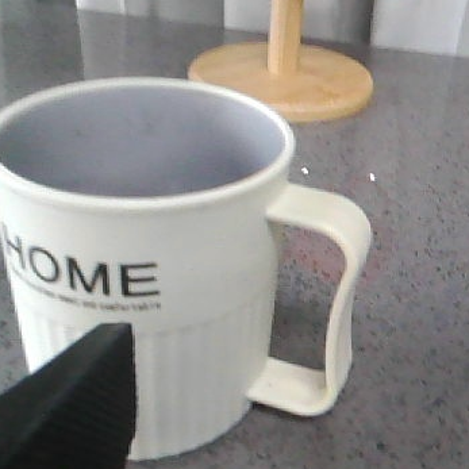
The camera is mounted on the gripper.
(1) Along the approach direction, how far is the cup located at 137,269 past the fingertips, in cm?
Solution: Approximately 4.8 cm.
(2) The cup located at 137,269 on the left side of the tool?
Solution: Yes.
